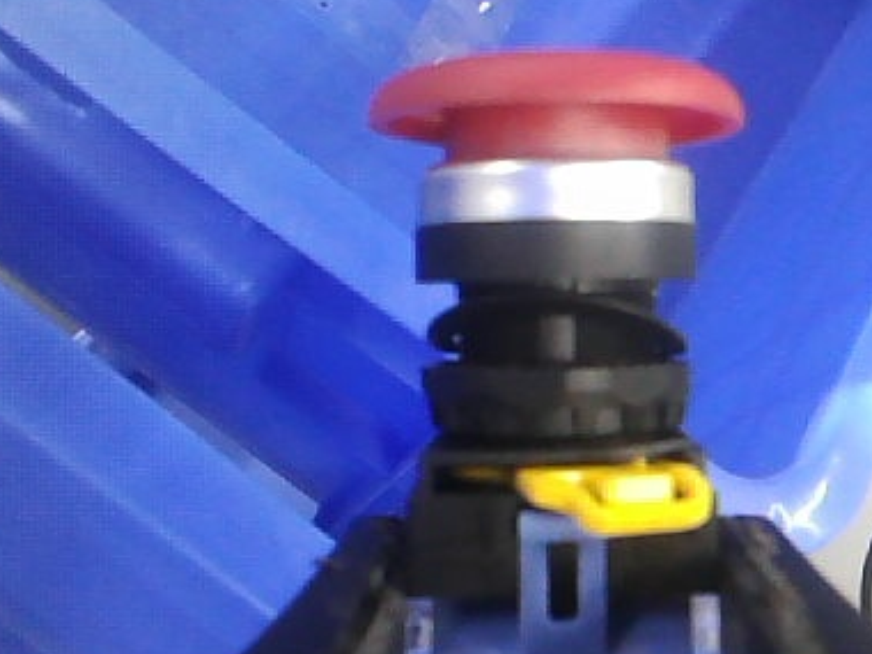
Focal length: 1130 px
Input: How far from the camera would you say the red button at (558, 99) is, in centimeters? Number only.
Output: 10.7
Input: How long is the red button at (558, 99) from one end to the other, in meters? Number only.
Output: 0.037
